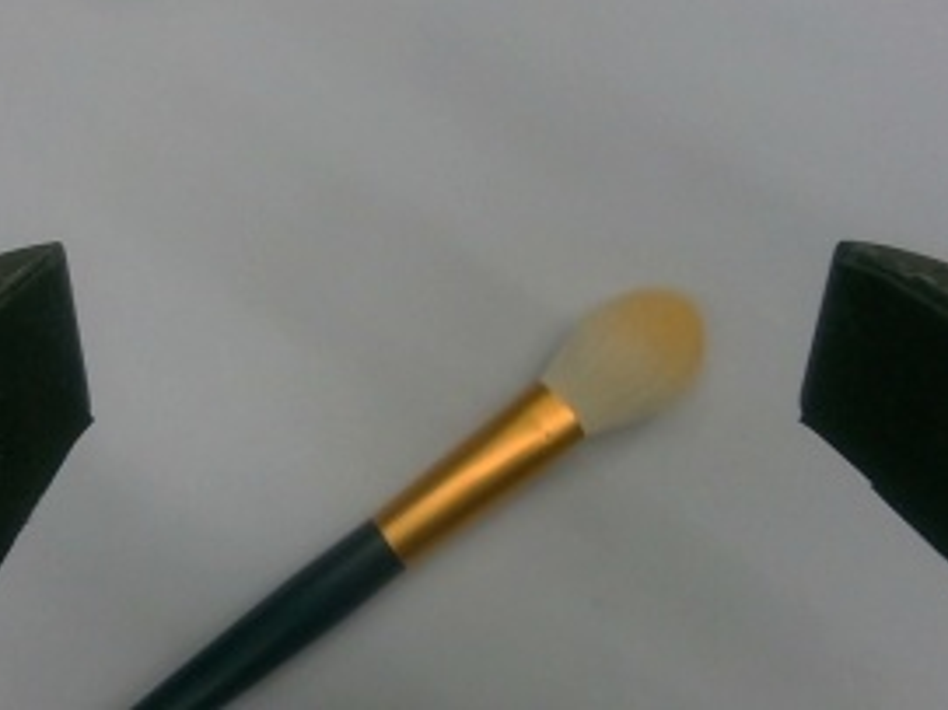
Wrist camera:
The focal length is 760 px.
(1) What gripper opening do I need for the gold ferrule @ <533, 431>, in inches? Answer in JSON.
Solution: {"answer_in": 0.5}
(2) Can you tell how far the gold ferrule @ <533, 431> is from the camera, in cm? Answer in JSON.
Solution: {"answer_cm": 15.8}
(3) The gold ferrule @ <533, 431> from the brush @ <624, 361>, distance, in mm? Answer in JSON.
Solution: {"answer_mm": 24}
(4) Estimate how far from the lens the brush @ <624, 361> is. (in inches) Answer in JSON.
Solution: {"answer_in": 6.2}
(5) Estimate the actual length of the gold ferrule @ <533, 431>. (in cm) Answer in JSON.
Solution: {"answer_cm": 4.5}
